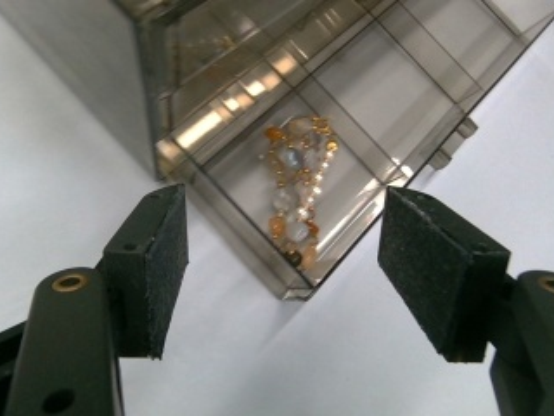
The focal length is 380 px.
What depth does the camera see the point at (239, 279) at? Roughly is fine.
Approximately 7 in.
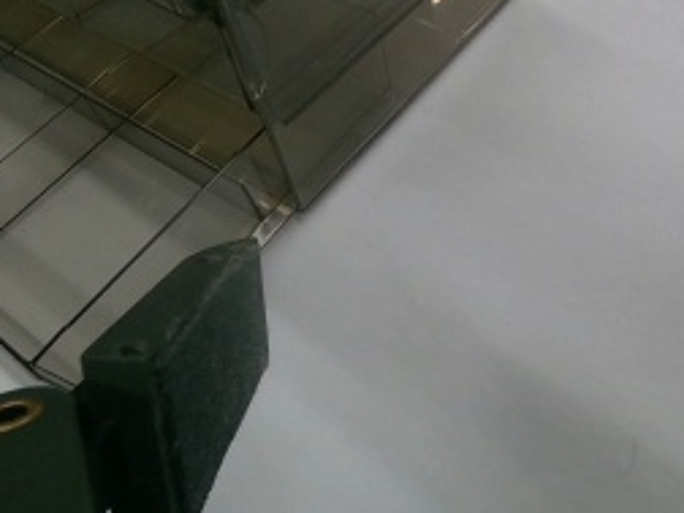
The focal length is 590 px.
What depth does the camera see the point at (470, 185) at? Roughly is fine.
Approximately 7 in.
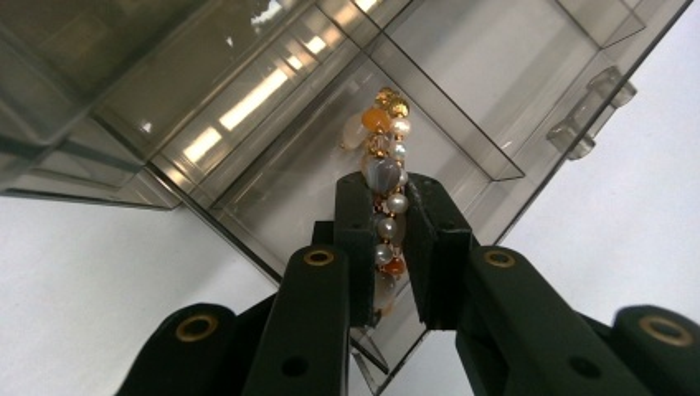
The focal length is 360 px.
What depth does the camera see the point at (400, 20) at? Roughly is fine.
Approximately 5 in.
